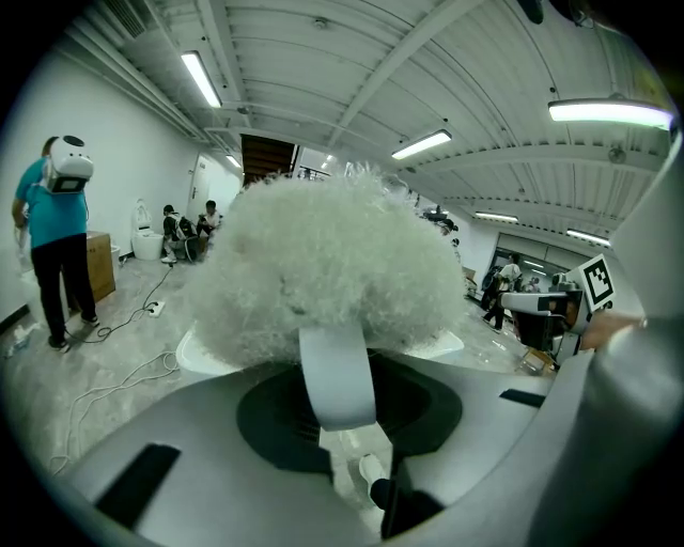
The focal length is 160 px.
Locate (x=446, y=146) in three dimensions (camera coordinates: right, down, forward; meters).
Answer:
(1.726, -2.147, 2.011)

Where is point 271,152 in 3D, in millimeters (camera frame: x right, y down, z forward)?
(-1666, -2886, 3083)

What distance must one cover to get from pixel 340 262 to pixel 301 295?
0.027 m

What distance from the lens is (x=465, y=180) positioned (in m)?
2.781

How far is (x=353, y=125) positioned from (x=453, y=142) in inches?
65.82

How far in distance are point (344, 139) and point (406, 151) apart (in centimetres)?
138.8

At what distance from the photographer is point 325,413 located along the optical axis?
7.0 cm

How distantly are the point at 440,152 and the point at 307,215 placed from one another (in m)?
3.509

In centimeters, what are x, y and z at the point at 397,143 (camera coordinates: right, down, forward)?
(98.7, -240.5, 240.0)

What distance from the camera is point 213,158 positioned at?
3.309 m

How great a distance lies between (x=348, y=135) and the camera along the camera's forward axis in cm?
251.3

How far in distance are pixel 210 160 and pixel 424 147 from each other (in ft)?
17.300

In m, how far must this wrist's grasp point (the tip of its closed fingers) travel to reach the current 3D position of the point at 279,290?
0.067

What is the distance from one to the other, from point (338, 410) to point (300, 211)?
0.110 metres

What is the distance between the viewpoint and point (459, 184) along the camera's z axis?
309.4 centimetres

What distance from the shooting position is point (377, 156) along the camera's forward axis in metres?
3.136

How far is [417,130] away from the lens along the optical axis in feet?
6.196

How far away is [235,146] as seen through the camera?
306.5 cm

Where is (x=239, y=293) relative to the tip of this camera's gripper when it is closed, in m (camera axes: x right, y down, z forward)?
(-0.068, -0.043, -0.025)

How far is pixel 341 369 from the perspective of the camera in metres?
0.077
